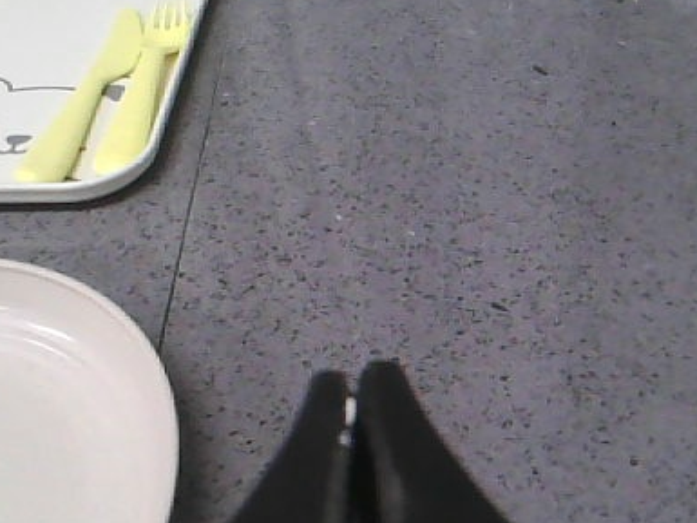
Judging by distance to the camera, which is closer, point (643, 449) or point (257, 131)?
point (643, 449)

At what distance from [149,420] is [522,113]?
9.59 inches

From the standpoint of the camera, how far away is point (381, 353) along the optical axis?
12.58 inches

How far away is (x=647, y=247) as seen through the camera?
1.167 ft

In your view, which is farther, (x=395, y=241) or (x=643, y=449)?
(x=395, y=241)

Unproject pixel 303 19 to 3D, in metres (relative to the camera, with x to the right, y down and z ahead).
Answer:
(-0.027, -0.143, 0.516)

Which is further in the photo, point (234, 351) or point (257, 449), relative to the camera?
point (234, 351)

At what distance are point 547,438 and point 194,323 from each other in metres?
0.13

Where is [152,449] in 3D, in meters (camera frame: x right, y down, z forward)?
(-0.058, 0.056, 0.273)

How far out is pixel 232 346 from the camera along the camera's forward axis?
0.33m

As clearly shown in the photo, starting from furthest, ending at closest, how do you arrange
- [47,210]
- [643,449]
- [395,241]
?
[47,210]
[395,241]
[643,449]

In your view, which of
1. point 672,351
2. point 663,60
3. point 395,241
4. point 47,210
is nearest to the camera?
point 672,351

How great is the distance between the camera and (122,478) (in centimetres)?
27.9

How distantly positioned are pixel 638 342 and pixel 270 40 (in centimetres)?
27.6

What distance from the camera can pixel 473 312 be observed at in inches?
13.10

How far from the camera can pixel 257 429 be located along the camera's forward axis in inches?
11.74

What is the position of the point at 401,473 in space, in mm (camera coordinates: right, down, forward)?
(5, 20, 87)

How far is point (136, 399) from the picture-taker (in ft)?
0.94

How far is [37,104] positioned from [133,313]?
164mm

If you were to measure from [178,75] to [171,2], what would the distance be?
98 millimetres

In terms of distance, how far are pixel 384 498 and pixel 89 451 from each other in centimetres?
22.6

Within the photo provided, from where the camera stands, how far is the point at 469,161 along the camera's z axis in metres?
0.40

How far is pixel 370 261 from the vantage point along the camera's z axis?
35.5cm
